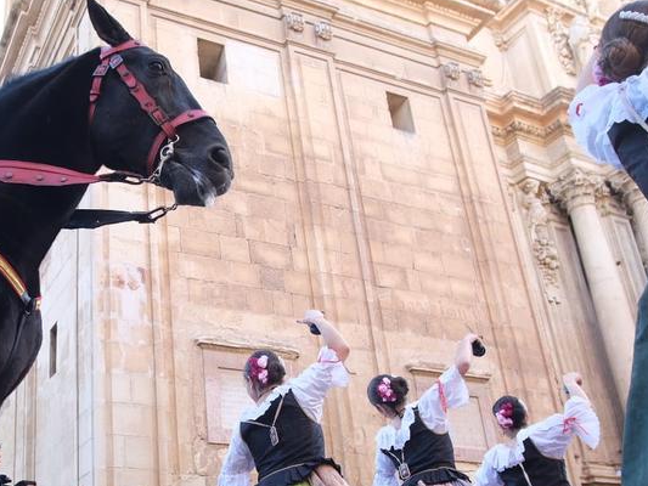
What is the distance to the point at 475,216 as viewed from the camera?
1640cm

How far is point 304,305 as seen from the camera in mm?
13206

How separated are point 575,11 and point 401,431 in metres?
23.0

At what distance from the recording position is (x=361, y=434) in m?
12.5

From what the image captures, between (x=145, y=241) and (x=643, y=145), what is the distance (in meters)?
9.90

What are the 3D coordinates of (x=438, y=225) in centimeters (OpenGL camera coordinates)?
(200, 28, -1584)

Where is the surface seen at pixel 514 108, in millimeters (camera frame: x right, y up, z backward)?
(4727, 3341, -23053)

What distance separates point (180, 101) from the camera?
126 inches

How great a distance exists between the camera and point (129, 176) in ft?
10.4

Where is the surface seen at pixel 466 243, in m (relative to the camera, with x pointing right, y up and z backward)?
(2.53, -0.06, -16.04)

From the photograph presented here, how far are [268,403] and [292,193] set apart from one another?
9.73m

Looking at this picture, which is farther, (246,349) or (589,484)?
(589,484)

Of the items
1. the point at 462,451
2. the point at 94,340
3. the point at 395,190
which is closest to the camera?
the point at 94,340

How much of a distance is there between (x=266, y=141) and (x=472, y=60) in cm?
633

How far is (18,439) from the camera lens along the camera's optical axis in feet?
47.2

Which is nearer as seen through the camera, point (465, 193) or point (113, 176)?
point (113, 176)

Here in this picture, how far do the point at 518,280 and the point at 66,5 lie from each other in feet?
31.5

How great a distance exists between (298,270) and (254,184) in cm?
161

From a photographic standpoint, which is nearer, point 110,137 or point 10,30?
point 110,137

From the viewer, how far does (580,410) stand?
582 centimetres

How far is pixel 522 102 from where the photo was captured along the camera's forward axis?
23.2 metres

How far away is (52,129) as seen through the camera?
3.17 metres

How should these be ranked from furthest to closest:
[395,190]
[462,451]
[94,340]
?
1. [395,190]
2. [462,451]
3. [94,340]
